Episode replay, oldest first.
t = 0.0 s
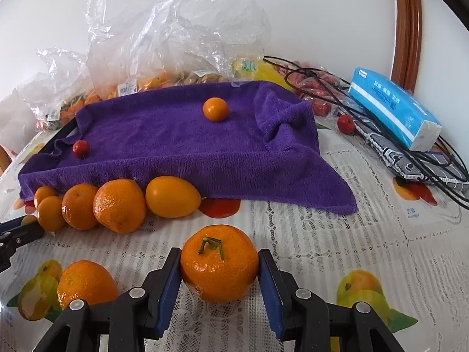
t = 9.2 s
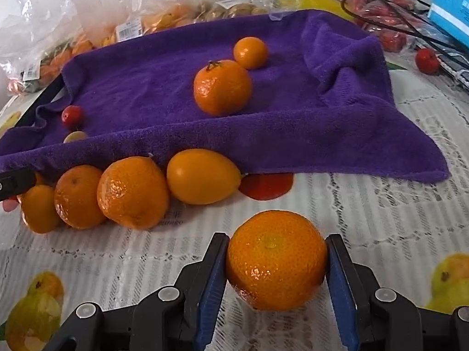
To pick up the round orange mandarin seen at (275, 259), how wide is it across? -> My estimate is 3.8 cm.
